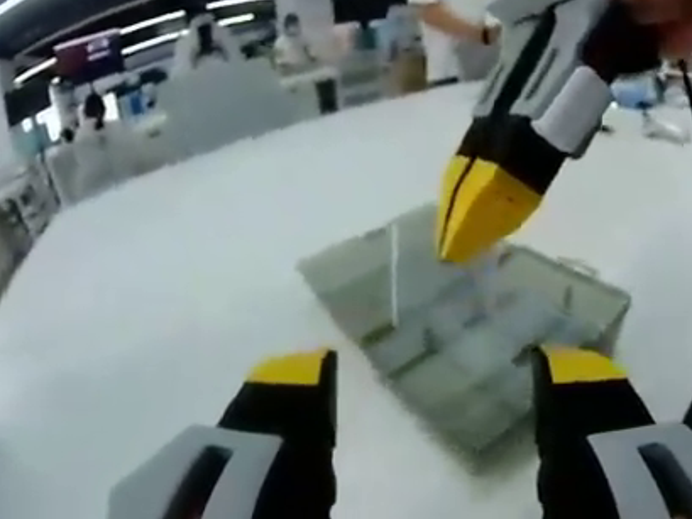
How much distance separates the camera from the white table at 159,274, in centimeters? 47.2 centimeters
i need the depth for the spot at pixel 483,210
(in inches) 5.2 inches
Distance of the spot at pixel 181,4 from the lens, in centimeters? 352.2 centimeters
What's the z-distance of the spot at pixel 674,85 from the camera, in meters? 0.675 meters
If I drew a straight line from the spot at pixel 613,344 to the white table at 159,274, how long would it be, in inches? 21.2 inches
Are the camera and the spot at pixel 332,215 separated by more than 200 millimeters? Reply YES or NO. YES
